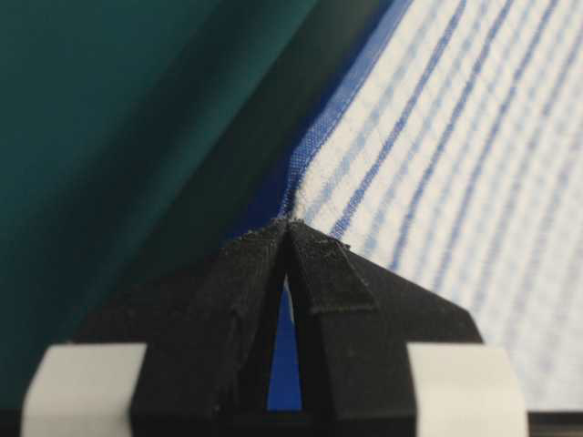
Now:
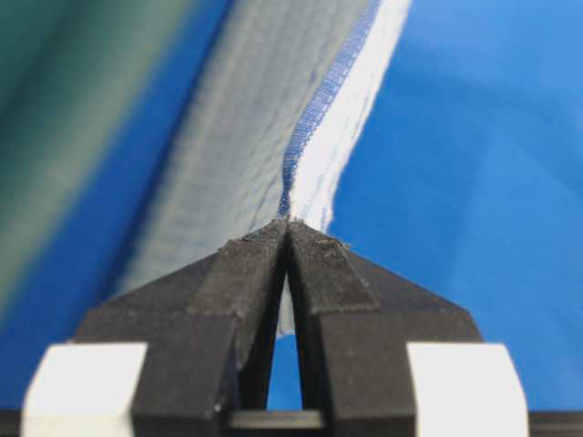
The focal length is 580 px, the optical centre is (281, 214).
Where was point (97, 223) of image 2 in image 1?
hidden
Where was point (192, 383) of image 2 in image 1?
on the gripper
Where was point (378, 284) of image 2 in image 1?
on the gripper
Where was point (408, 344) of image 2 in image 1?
on the gripper
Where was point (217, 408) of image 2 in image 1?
on the gripper
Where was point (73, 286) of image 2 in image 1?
hidden
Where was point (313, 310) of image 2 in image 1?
on the gripper
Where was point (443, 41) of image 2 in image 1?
out of view
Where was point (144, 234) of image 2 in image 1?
hidden
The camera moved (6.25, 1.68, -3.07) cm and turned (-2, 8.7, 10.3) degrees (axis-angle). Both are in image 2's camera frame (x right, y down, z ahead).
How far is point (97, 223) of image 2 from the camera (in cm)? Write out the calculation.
Same point in image 1: hidden, so can't triangulate
Depth ≈ 37.8 cm
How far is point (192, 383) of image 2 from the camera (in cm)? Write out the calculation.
Same point in image 1: it moves with the camera, so can't triangulate
Depth ≈ 7.6 cm
